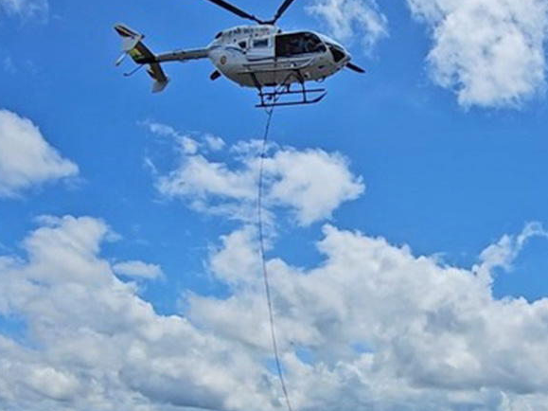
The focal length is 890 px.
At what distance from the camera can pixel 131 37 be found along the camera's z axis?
1230 inches

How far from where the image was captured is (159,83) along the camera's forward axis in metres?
31.2

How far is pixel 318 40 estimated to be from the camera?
26562 mm

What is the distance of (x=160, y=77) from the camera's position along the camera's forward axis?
1225 inches

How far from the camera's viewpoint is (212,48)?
28.5 metres

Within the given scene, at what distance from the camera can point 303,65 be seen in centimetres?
2667

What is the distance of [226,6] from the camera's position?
27840 mm

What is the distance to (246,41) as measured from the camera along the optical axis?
27.4m
